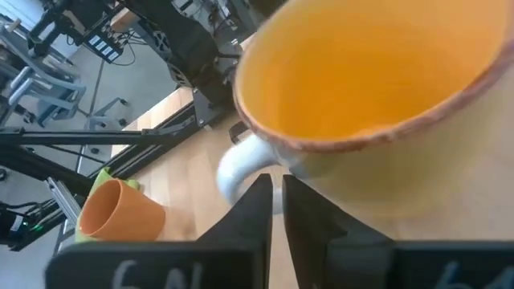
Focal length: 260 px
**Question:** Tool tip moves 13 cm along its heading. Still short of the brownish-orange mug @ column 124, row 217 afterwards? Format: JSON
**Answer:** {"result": true}

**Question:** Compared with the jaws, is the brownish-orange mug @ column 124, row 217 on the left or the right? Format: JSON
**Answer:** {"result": "left"}

